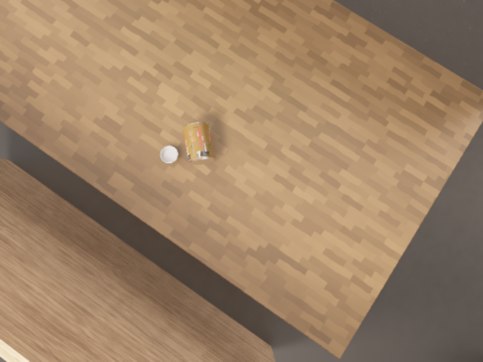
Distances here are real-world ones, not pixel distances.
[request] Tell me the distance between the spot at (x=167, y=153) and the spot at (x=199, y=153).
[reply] Approx. 13 centimeters
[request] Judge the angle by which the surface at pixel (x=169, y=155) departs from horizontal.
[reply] Approx. 0 degrees
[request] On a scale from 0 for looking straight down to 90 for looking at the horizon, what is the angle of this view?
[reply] Approx. 8 degrees
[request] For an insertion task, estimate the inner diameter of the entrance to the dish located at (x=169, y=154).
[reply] Approx. 5 centimeters
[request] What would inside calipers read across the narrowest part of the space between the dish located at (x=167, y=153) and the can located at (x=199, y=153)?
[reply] Approx. 3 centimeters
